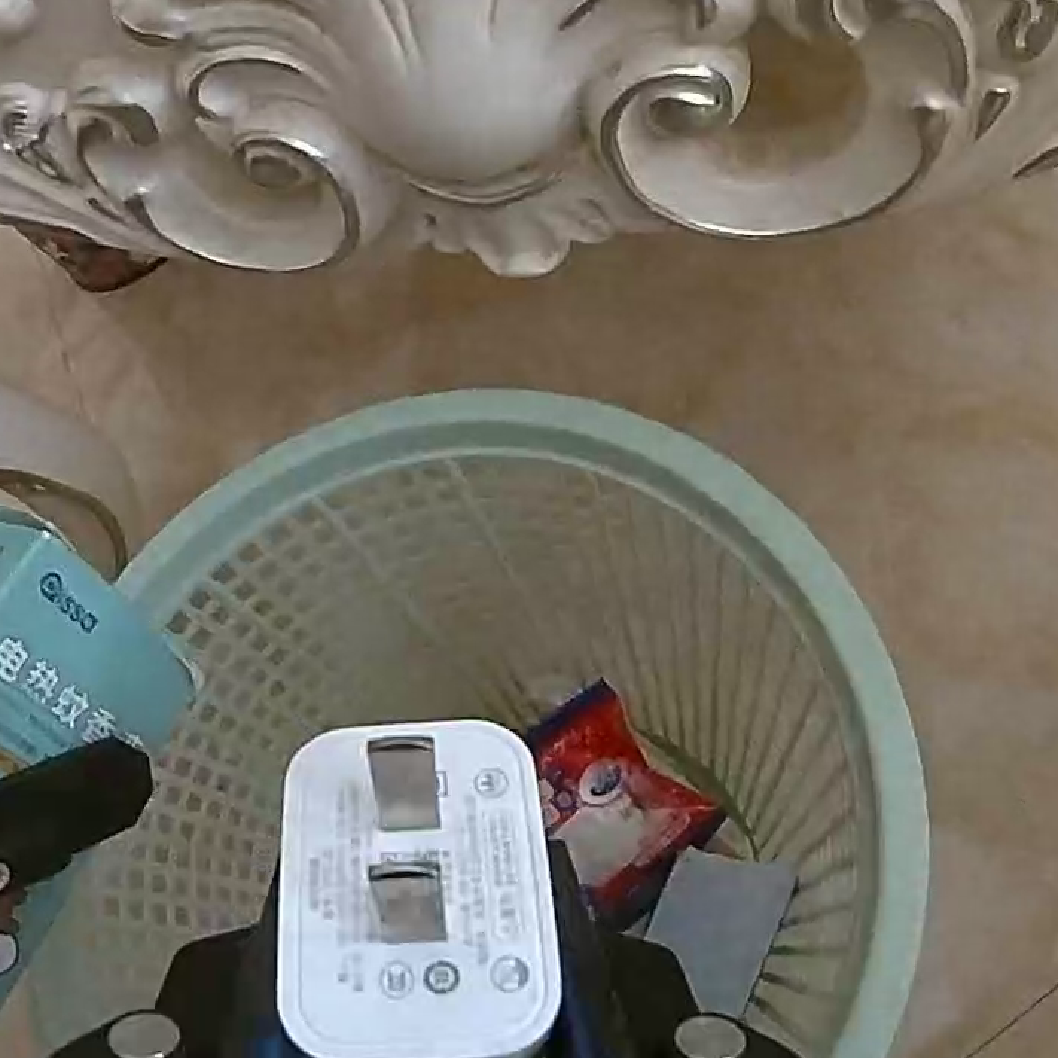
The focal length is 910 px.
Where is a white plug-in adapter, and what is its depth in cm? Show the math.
Position in the image: (414, 869)
Edge pixels: (279, 926), (550, 905)
Size in pixels = sqrt((550 - 279)^2 + (926 - 905)^2) = 272 px
Real size: about 2.8 cm
Distance = focal length * real size / size in pixels = 910 * 2.8 / 272 = 9.4 cm
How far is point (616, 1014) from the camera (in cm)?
8.4
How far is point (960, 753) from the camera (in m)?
0.370
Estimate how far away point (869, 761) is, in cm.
17.8
